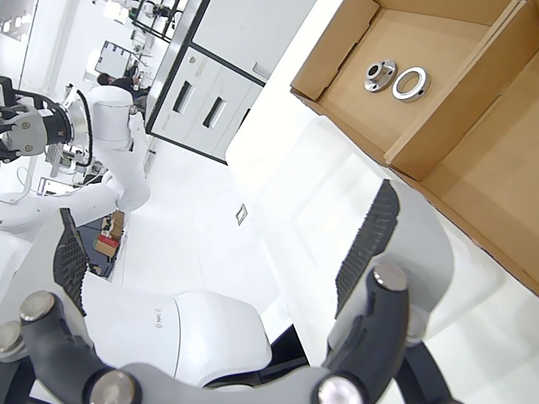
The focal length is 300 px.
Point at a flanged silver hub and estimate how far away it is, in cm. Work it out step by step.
Pixel: (380, 75)
Edge pixels: (368, 91), (389, 60)
Size in pixels = √((389 - 368)² + (91 - 60)²) = 37 px
True size ≈ 5.7 cm
Distance from the camera = focal length · true size / size in pixels = 300 · 5.7 / 37 = 46.2 cm
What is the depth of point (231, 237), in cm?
227.5
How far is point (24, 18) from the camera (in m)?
5.38
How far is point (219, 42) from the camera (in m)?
0.99
